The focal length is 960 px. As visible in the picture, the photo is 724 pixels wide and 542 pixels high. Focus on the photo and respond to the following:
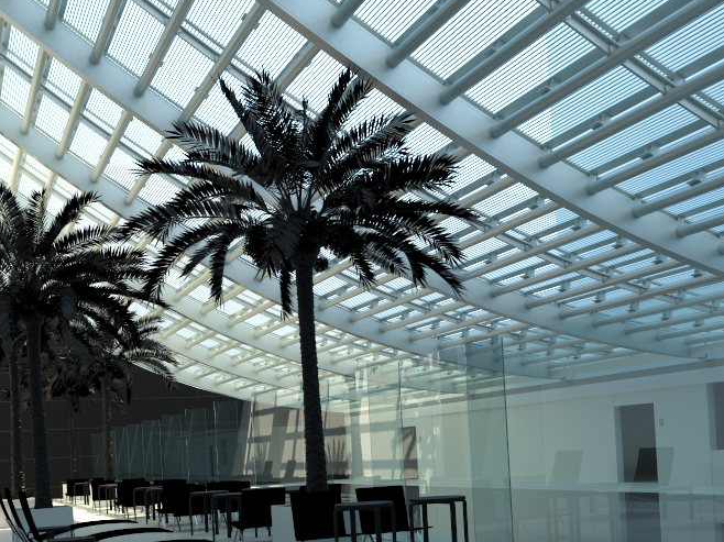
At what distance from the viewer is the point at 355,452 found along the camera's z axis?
1526 centimetres

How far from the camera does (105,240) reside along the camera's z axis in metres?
18.8

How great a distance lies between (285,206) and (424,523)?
177 inches

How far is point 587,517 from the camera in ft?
31.7

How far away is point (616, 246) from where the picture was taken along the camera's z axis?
17936 mm

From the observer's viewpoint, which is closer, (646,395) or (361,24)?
(646,395)

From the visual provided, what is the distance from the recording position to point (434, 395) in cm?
1286

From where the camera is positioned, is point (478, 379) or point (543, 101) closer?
point (478, 379)

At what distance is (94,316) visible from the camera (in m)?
19.3

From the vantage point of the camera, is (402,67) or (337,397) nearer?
(402,67)

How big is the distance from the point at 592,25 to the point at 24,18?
11224 millimetres

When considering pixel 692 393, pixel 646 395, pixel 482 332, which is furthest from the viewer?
pixel 482 332

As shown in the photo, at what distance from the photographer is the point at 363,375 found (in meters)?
15.0

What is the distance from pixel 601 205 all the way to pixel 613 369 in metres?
6.91

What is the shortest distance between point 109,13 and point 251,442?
8736mm

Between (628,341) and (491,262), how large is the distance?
36.5ft

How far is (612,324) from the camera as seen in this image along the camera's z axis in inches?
373

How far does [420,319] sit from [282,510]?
1231cm

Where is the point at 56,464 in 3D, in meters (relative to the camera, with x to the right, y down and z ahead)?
(-13.15, 8.28, 40.83)

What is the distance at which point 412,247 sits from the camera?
13.3m

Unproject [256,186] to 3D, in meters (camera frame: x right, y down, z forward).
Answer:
(-2.13, -1.67, 20.12)

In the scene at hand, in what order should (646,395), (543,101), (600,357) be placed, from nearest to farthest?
(646,395)
(600,357)
(543,101)

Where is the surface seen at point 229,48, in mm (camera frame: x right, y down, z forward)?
(-2129, -3510, 16400)
